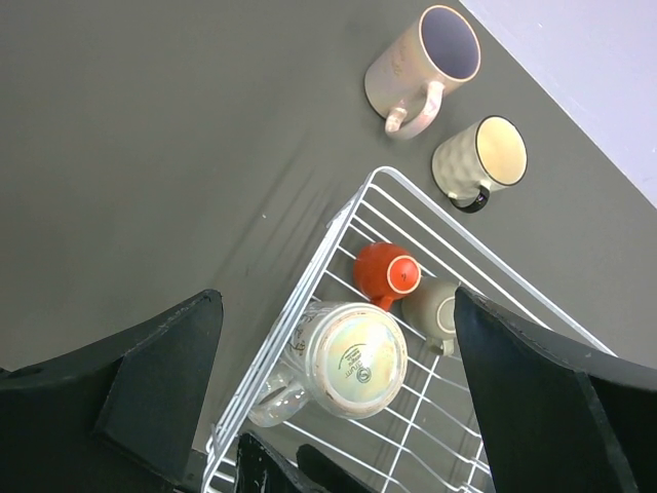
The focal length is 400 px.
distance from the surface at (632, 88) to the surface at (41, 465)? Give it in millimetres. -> 820 millimetres
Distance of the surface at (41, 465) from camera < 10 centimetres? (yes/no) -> yes
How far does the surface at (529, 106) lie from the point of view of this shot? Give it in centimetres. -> 65.7 centimetres
